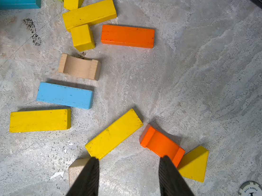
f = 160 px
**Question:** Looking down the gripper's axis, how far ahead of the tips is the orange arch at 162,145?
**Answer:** About 11.1 cm along the axis.

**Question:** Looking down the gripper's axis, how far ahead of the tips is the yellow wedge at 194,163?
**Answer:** About 9.0 cm along the axis.

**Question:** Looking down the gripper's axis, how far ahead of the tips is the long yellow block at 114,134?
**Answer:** About 12.2 cm along the axis.

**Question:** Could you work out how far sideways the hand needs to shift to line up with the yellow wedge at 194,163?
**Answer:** Approximately 10.0 cm right.

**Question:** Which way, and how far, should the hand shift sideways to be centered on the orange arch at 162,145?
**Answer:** Something like 5.7 cm right.

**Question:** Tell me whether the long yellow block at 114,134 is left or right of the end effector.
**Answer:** Should be left.

